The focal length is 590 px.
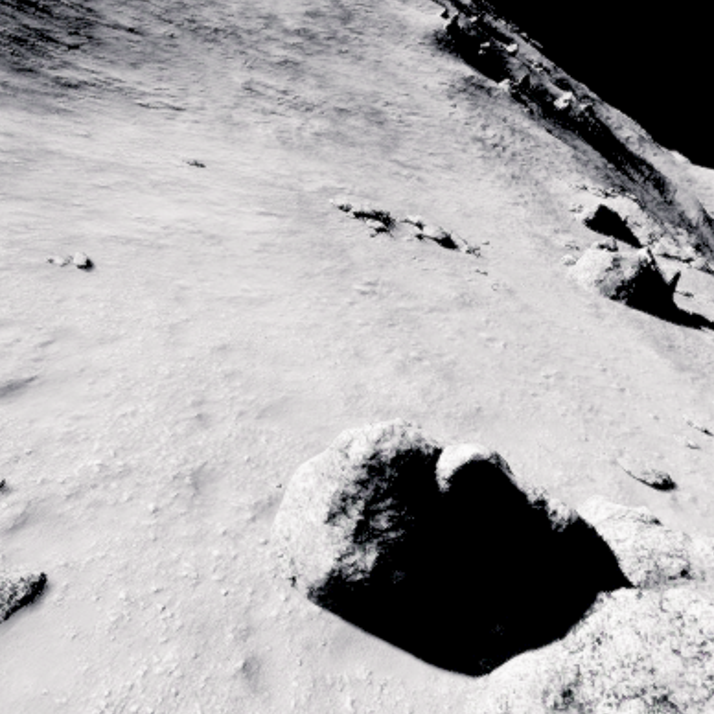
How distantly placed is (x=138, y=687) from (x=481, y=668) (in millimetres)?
3874

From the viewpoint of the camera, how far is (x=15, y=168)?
627 inches

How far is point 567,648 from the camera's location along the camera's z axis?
7254mm

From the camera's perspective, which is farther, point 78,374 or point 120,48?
point 120,48

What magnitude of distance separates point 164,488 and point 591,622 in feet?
18.6

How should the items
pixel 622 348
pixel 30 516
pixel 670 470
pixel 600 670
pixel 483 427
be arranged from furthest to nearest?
pixel 622 348, pixel 670 470, pixel 483 427, pixel 30 516, pixel 600 670

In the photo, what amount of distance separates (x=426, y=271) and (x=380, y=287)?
382cm

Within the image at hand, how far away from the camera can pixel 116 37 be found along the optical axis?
1247 inches

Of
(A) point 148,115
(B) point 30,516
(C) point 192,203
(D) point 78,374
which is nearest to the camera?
(B) point 30,516

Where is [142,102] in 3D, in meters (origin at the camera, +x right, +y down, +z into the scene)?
(-10.42, -12.44, 27.03)

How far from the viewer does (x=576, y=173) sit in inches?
2634

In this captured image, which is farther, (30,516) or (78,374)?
(78,374)

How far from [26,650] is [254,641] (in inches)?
91.4

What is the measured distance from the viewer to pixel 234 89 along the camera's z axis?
36648mm

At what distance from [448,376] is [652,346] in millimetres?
11992

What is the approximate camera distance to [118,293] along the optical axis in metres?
12.6

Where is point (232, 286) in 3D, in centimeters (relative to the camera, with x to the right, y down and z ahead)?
(-316, -188, 1483)

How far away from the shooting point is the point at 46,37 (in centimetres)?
2605

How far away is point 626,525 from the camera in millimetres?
8140

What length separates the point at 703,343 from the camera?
25894mm

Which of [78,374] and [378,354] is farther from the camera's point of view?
[378,354]

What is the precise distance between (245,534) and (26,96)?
2024 centimetres

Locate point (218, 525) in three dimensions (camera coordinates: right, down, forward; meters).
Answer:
(-1.89, 2.21, 8.36)
